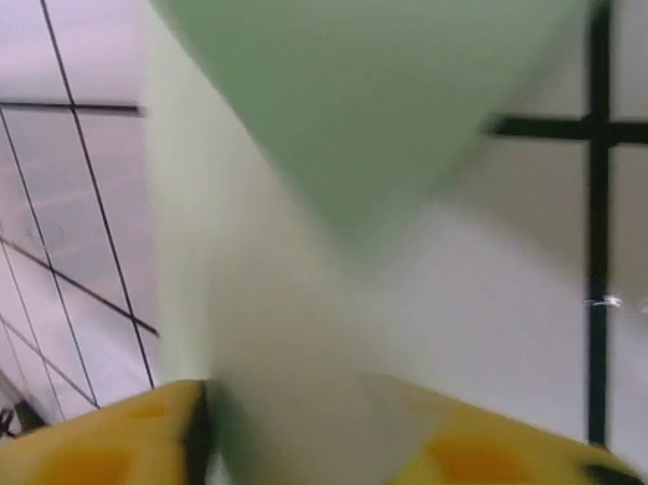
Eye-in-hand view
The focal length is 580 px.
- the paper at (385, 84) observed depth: 4.1 inches
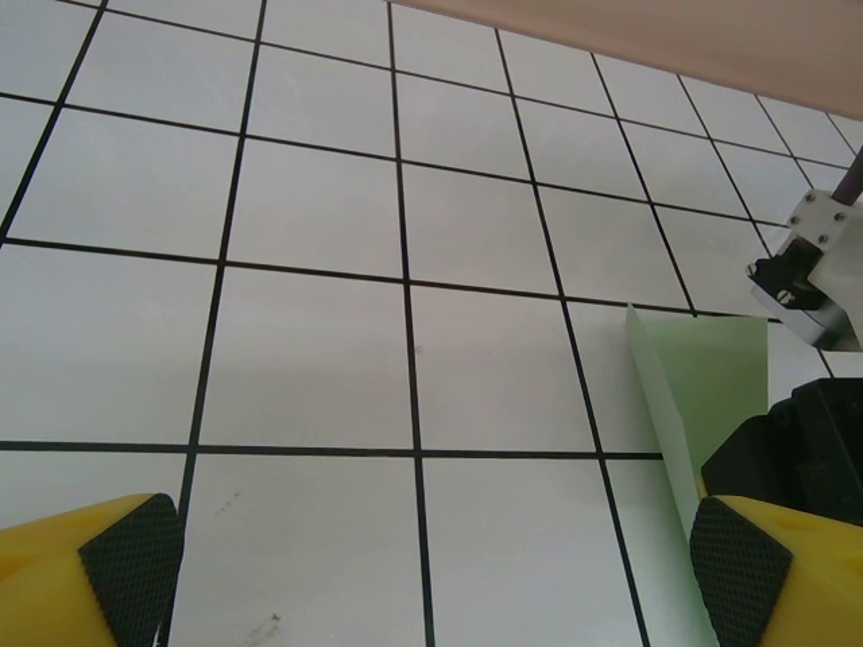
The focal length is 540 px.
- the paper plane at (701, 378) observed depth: 12.0 inches
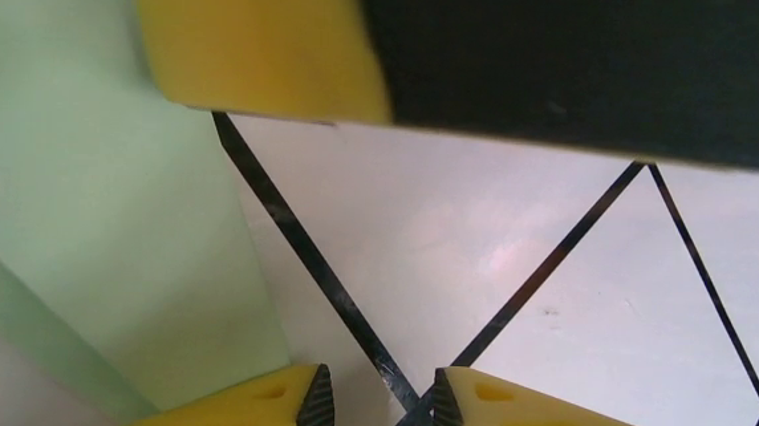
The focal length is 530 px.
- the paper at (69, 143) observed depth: 3.0 inches
